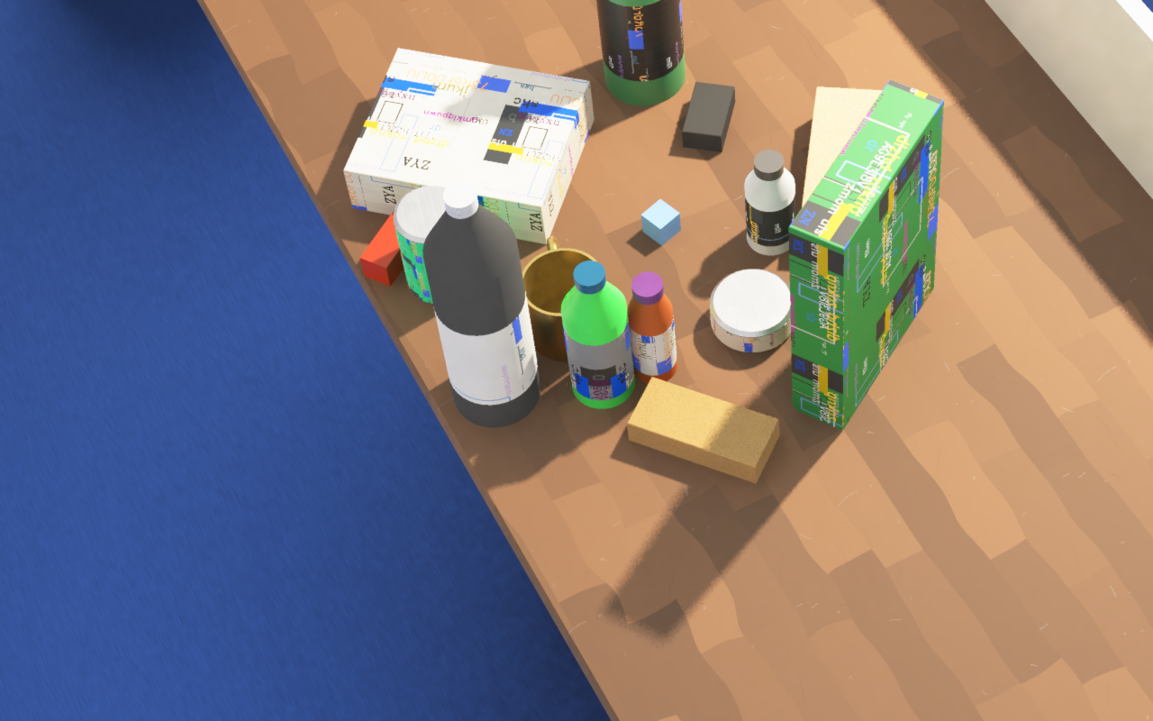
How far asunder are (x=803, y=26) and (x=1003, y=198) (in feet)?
1.051

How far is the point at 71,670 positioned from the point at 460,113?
119.3 centimetres

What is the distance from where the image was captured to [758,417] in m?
2.441

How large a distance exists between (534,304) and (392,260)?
156mm

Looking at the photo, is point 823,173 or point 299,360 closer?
point 823,173

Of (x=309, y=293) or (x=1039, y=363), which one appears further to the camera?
(x=309, y=293)

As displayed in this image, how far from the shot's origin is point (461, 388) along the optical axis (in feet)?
8.069

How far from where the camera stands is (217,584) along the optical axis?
3.510 metres

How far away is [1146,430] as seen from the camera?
7.980ft

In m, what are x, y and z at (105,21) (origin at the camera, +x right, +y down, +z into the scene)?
(-0.774, -0.558, 4.154)

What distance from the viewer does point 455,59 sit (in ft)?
8.851

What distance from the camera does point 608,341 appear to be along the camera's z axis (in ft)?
7.907

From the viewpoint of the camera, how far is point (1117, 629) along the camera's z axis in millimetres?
2311

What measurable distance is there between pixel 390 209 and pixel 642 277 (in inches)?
14.14

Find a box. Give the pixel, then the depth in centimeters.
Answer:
[865, 253], 228.9 centimeters

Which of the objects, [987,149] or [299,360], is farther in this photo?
[299,360]

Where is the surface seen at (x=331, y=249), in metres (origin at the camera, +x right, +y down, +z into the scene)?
(-0.372, -0.169, 3.838)

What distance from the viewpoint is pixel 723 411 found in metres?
2.449
